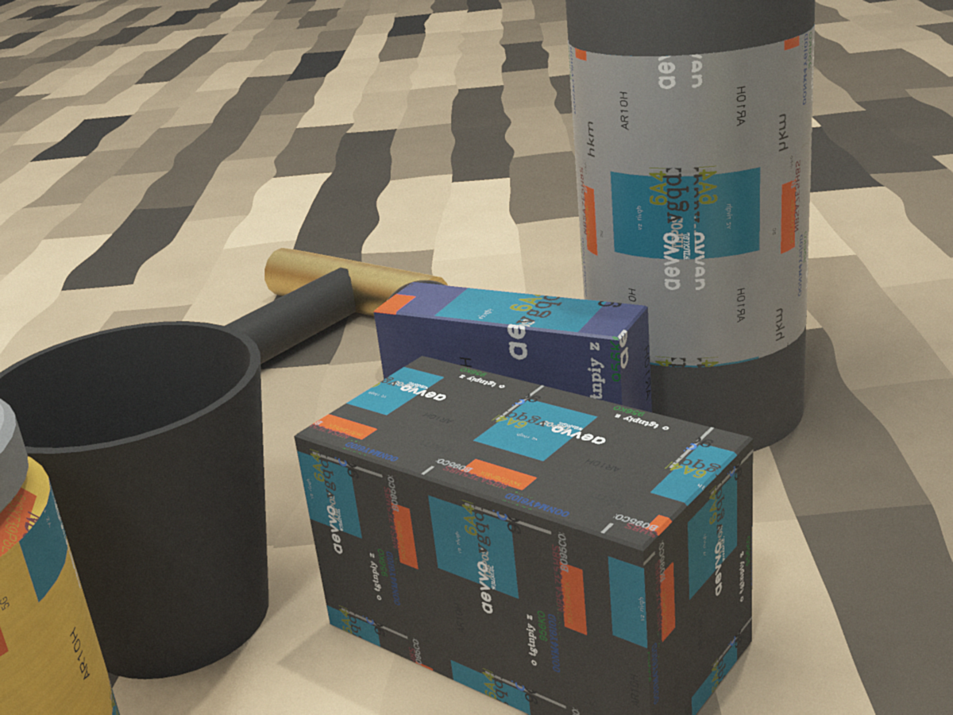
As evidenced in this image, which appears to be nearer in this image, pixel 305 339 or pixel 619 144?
pixel 619 144

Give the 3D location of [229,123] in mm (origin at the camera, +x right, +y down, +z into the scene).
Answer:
(-227, -215, 1050)

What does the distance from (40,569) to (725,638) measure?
0.610 feet

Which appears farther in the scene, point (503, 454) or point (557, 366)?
point (557, 366)

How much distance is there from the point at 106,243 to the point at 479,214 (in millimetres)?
251

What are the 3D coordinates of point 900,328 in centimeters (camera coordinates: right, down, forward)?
(19.6, -1.3, 52.9)

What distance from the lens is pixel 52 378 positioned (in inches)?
14.71

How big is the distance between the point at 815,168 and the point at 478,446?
51.2cm

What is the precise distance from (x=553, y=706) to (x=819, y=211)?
44.7 centimetres

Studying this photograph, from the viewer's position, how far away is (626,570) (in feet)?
0.915

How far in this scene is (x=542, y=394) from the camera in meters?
0.349

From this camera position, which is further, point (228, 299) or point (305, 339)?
point (228, 299)

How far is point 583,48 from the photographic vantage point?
401 millimetres

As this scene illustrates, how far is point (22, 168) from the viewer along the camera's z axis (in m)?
0.975

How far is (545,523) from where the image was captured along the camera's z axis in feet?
0.950

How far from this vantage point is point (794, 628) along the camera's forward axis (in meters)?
0.349

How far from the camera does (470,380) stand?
0.362 m

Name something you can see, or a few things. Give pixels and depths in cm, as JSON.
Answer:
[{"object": "cup", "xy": [155, 490], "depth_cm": 32.0}]
